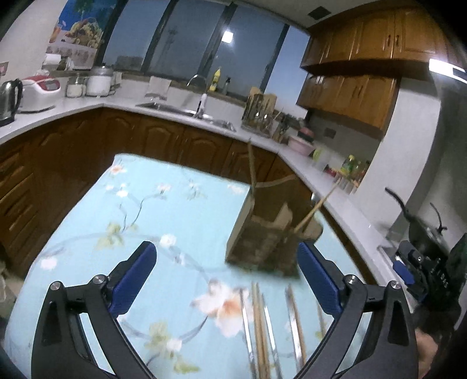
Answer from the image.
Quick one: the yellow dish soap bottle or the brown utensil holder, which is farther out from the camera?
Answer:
The yellow dish soap bottle
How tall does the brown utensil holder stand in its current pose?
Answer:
0.165 m
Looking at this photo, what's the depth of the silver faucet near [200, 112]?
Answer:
1.520 m
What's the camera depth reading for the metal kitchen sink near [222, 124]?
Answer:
1.468 m
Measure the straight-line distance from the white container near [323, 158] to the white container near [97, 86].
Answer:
2.014 m
